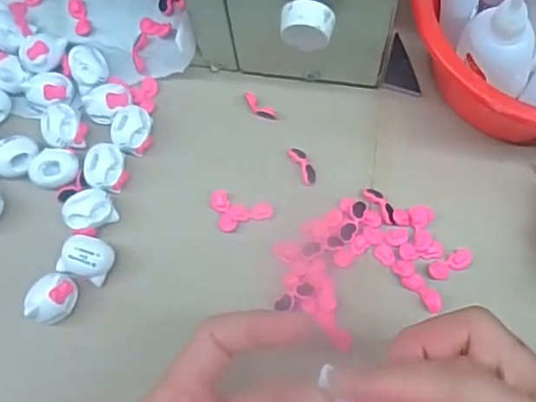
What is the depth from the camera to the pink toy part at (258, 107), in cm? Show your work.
Opposite edges: (243, 94), (276, 119)
Real size across the line of sight ≈ 2.4 cm
Size in pixels = sqrt((276 - 243)^2 + (119 - 94)^2) = 41 px
Focal length ≈ 610 px
Distance from the camera = focal length * real size / size in pixels = 610 * 2.4 / 41 = 35.7 cm
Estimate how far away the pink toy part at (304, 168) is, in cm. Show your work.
Opposite edges: (291, 147), (312, 185)
Real size across the line of sight ≈ 2.4 cm
Size in pixels = sqrt((312 - 291)^2 + (185 - 147)^2) = 43 px
Distance from the camera = focal length * real size / size in pixels = 610 * 2.4 / 43 = 34.0 cm
